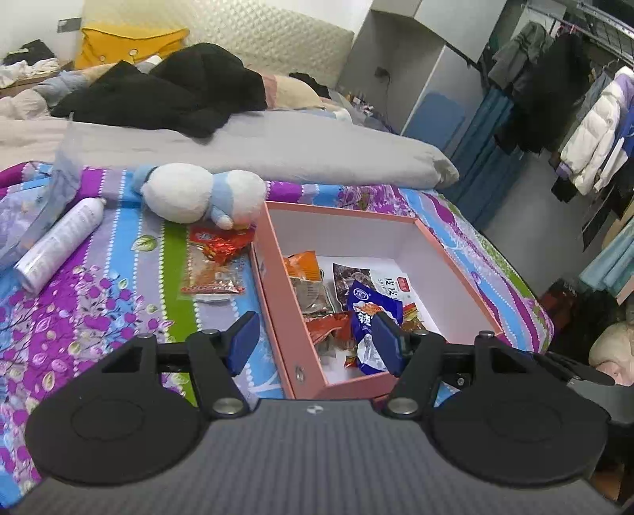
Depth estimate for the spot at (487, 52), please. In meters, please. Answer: 1.657 m.
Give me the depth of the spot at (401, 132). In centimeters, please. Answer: 198.9 cm.
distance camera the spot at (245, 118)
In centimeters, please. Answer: 88.5 cm.
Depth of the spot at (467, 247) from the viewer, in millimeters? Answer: 868 mm.
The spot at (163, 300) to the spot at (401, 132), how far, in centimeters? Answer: 202.8 cm.
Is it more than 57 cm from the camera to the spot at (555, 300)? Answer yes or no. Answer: Yes.
